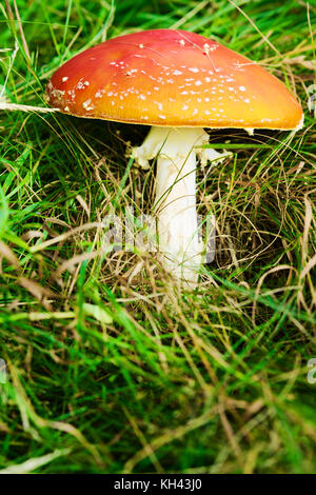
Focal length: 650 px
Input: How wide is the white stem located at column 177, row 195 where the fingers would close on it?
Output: 0.022 m or so.
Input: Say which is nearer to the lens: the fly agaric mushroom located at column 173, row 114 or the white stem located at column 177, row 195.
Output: That would be the fly agaric mushroom.
